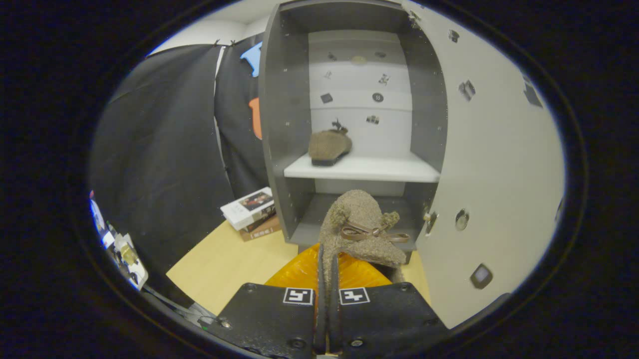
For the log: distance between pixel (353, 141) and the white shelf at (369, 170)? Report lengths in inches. 9.3 in
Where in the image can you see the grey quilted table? I don't see any grey quilted table in this image.
